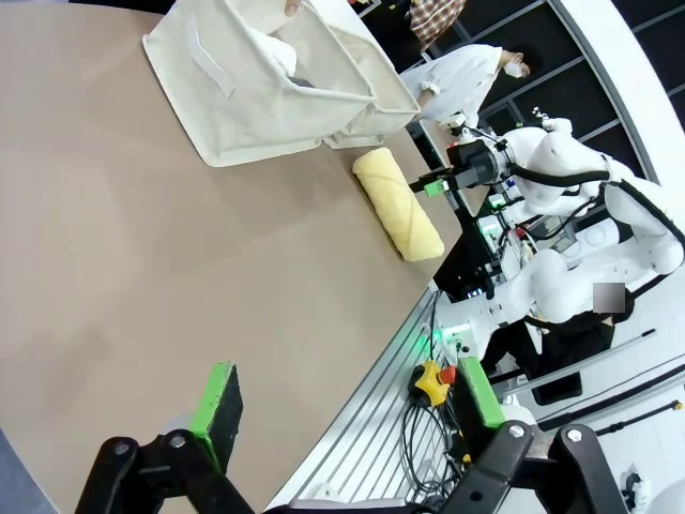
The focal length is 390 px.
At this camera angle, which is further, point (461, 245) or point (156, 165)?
point (461, 245)

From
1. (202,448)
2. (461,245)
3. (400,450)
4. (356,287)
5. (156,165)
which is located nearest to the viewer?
(202,448)

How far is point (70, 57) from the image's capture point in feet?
0.99

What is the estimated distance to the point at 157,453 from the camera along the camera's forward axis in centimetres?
10.1

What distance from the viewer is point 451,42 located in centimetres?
410.3

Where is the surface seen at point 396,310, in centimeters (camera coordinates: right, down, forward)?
(8.9, 7.6, 62.4)

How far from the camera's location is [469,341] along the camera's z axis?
1038mm

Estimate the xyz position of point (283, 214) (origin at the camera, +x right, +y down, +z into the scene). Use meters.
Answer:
(-0.075, -0.062, 0.491)

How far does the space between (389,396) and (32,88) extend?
771mm

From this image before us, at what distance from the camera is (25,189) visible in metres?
0.23

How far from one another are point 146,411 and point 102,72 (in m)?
0.35

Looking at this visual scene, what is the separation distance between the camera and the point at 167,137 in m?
0.38

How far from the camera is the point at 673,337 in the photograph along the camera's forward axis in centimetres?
226.9

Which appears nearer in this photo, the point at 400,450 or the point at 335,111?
the point at 335,111

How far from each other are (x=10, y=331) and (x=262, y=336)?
0.24 metres

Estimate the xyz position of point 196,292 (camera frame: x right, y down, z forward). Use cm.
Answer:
(-13.4, 2.7, 34.0)

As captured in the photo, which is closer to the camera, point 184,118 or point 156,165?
point 156,165

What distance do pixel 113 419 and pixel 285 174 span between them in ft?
1.29

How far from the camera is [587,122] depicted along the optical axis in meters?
3.57

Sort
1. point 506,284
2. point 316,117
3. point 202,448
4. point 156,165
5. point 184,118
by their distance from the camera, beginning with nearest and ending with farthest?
point 202,448 < point 156,165 < point 184,118 < point 316,117 < point 506,284

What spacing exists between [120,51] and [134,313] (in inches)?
12.76

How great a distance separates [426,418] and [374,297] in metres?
0.42

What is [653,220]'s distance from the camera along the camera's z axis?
61.1 centimetres
